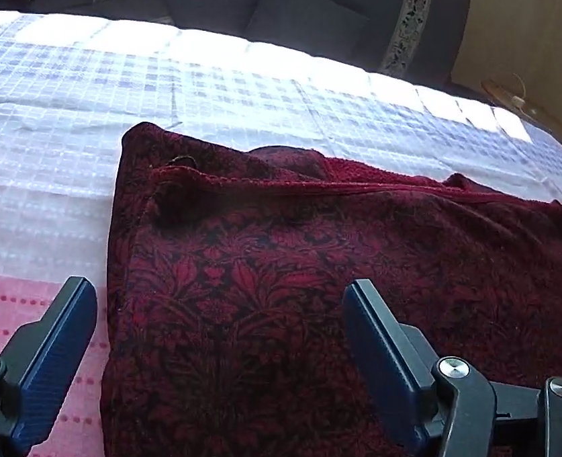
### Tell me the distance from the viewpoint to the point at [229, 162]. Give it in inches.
10.2 inches

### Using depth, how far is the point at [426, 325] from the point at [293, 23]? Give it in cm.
114.3 centimeters

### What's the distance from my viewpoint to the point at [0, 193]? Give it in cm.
21.9 centimeters

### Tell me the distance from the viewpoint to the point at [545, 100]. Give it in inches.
68.4 inches

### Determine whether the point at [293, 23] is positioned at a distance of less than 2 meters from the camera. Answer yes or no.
yes

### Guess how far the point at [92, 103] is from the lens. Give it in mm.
328 millimeters

